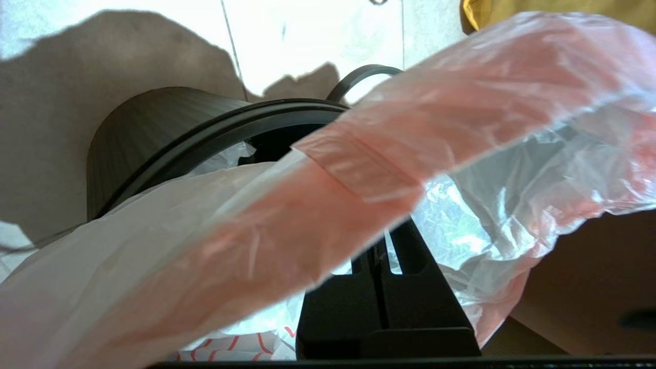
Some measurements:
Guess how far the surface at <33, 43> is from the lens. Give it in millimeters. about 306 millimeters
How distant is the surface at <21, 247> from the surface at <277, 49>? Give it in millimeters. about 376 millimeters
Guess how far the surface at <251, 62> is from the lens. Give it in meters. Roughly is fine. about 0.44 meters
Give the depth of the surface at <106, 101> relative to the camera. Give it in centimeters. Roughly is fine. about 36 centimeters
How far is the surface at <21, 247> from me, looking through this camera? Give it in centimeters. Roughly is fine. about 36 centimeters
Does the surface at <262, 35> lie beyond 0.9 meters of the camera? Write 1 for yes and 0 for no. 0
